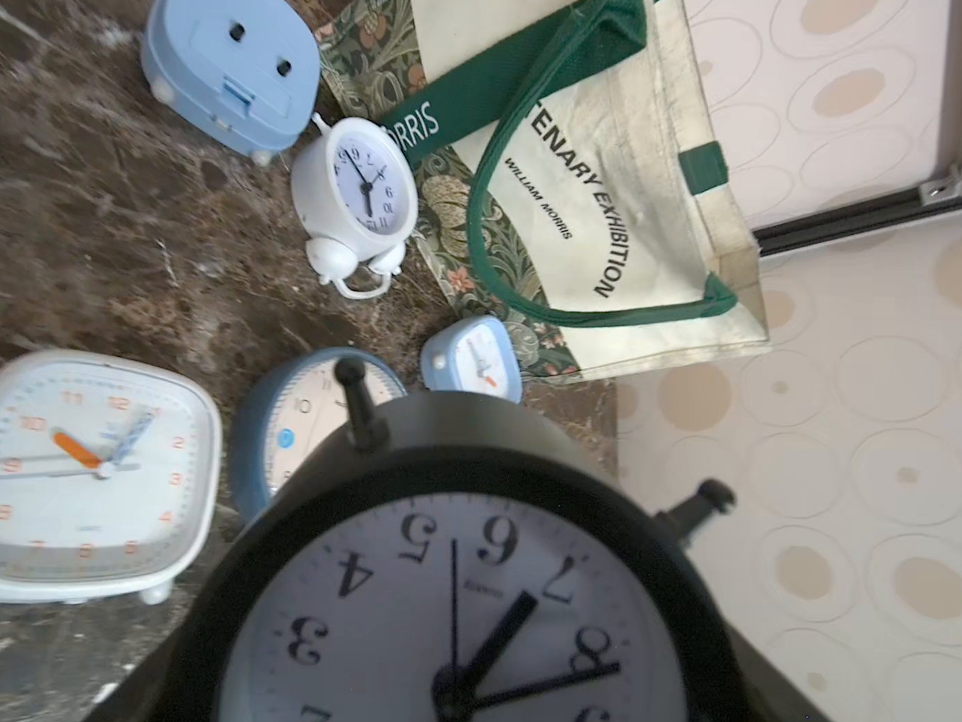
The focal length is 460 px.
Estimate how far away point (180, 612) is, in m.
0.241
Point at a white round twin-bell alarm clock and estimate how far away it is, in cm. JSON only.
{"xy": [351, 179], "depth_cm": 33.1}
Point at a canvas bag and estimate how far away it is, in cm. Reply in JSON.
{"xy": [617, 245], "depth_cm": 33.9}
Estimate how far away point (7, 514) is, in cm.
17.3
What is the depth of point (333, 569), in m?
0.065
